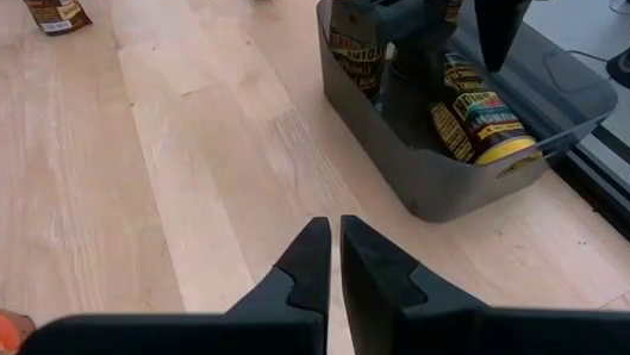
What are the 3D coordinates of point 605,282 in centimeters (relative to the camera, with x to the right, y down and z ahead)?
(19.2, 7.0, 26.6)

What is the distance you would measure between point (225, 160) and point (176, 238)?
0.08 meters

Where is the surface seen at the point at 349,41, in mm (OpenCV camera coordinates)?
(26, -106, 298)

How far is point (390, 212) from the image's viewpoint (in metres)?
0.29

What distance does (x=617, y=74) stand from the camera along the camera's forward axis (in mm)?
1605

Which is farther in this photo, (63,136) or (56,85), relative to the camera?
(56,85)

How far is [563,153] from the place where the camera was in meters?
0.28

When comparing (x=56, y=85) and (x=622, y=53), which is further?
(x=622, y=53)

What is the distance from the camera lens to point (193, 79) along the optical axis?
37.5cm

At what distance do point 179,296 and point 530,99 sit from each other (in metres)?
0.30

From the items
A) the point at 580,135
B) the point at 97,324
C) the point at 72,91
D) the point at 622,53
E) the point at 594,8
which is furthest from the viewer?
the point at 594,8

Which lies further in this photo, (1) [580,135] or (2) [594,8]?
(2) [594,8]

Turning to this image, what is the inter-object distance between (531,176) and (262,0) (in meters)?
0.35

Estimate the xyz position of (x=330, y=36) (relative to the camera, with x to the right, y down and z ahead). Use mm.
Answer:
(12, -111, 302)

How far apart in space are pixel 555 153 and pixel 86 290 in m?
0.33

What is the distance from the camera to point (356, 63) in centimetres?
31.1

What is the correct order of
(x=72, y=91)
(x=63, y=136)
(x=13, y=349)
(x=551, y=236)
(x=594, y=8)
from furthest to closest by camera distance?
(x=594, y=8)
(x=72, y=91)
(x=63, y=136)
(x=551, y=236)
(x=13, y=349)

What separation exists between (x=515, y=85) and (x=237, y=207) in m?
0.24

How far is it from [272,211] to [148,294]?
102 millimetres

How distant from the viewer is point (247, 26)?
0.43 m

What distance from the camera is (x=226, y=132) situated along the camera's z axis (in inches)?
13.21

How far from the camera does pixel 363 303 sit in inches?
3.13

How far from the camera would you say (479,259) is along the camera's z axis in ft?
0.90
